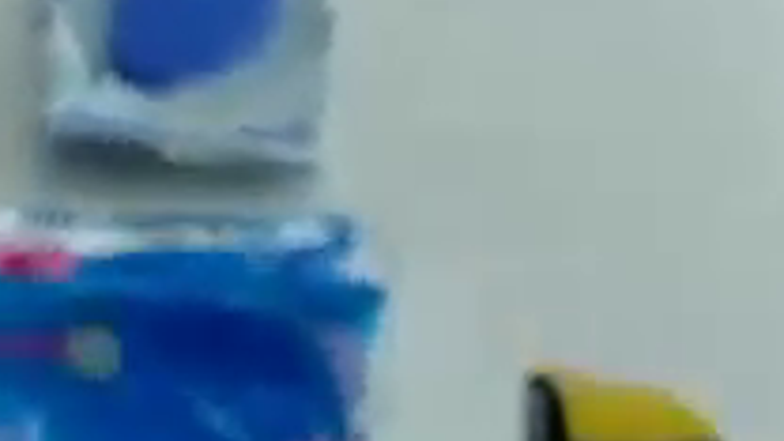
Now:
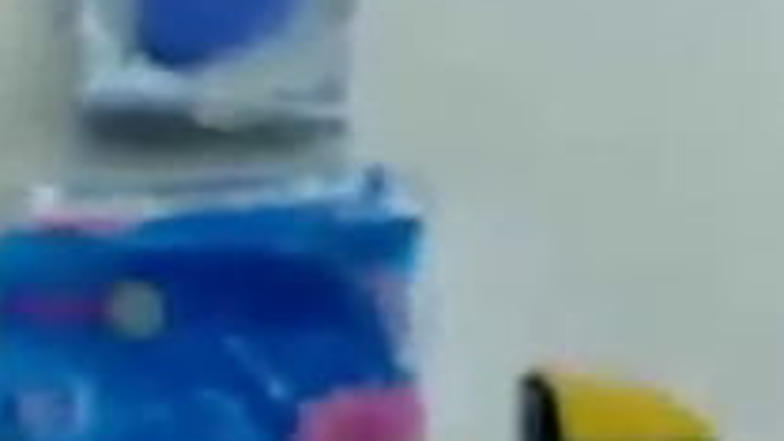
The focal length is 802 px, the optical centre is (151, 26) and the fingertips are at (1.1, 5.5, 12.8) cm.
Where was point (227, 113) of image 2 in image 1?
[194, 148]
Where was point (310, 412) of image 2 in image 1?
out of view
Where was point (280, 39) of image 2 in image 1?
[256, 63]
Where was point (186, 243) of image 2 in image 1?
[144, 290]
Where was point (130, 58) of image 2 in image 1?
[99, 76]
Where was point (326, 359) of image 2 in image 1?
[279, 415]
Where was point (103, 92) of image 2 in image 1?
[70, 114]
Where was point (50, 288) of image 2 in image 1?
[7, 326]
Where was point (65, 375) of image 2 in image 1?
[20, 413]
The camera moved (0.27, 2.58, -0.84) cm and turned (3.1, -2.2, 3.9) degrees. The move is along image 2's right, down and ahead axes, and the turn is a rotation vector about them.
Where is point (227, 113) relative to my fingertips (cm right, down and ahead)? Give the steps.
In image 1: (194, 148)
Lens distortion: small
Without the rotation = (194, 148) rotated by (-3.1, 2.2, -3.9) degrees = (235, 189)
Disparity in y = 189 - 113 = 76 px
Pixels from centre = 189 - 26 = 163 px
Depth = (focal length · move down - pixels from centre · move ahead) / disparity = (802 · 2.58 - 163 · (-0.84)) / 76 = (2069.16 - (-136.92)) / 76 = 2206.08 / 76 = 29.0 cm
Right of the camera = (x - centre x) · depth / focal length = (227 - 151) · 29.0 / 802 = 2.7 cm
Down from the camera = (y - centre y) · depth / focal length = (113 - 26) · 29.0 / 802 = 3.1 cm
From the fingertips = (right, down, depth) - fingertips = (2.7, 3.1, 29.0) - (1.1, 5.5, 12.8) = (1.6, -2.4, 16.2) cm
Is that point where the fingertips would close? no
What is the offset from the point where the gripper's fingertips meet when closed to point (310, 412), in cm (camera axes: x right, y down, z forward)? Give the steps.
In image 1: out of view, so can't triangulate
Depth ≈ 19.7 cm
Right of the camera ≈ 4.3 cm
Down from the camera ≈ 10.5 cm
From the fingertips = (right, down, depth) - fingertips = (4.3, 10.5, 19.7) - (1.1, 5.5, 12.8) = (3.2, 5.0, 6.9) cm
Is that point where the fingertips would close? no
